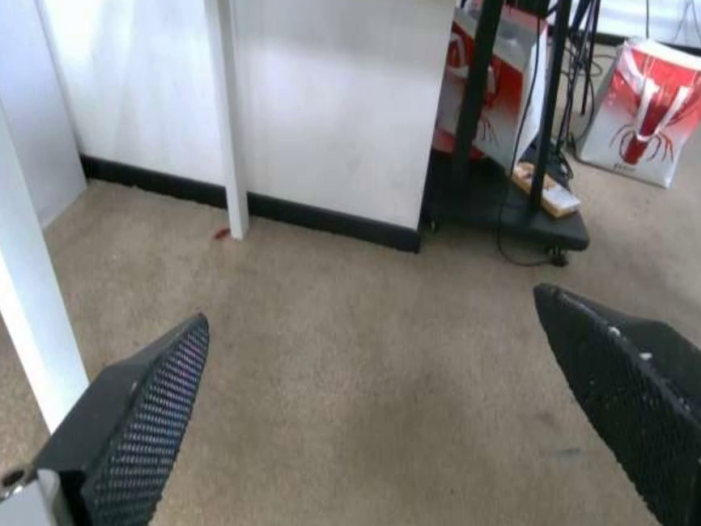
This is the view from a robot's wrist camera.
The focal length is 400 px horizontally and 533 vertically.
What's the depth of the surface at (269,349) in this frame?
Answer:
74.4 cm
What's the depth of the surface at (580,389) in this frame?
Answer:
9.9 cm
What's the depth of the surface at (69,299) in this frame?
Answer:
76.8 cm
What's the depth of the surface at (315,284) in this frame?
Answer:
87.2 cm
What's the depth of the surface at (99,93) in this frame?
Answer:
92.7 cm
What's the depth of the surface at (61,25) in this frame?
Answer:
86.3 cm
